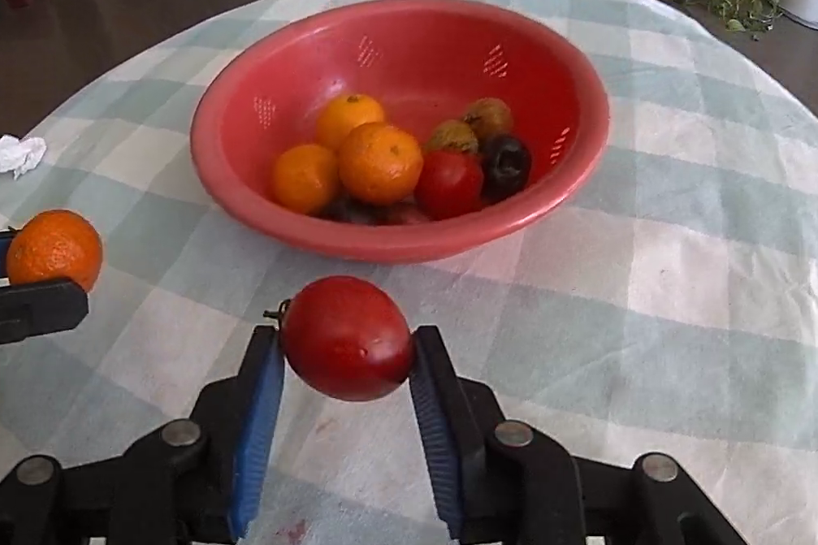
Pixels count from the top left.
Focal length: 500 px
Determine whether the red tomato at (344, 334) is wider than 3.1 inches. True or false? false
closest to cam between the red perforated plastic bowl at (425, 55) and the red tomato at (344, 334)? the red tomato
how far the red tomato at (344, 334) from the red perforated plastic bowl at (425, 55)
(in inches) 9.0 inches
